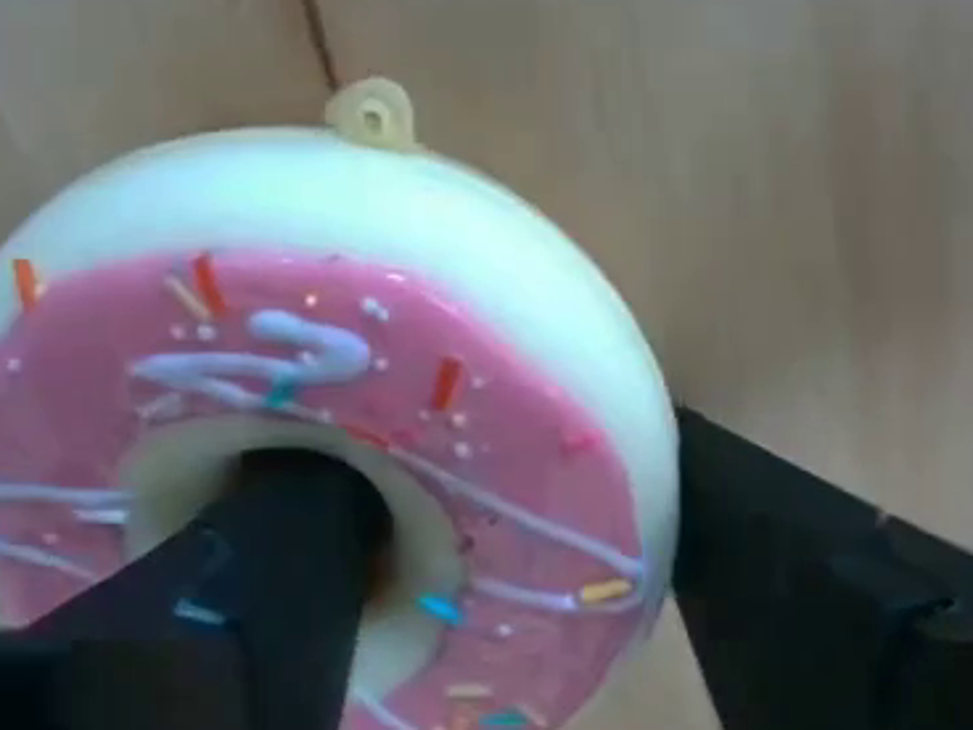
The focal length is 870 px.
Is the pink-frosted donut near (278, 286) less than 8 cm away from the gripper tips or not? Yes
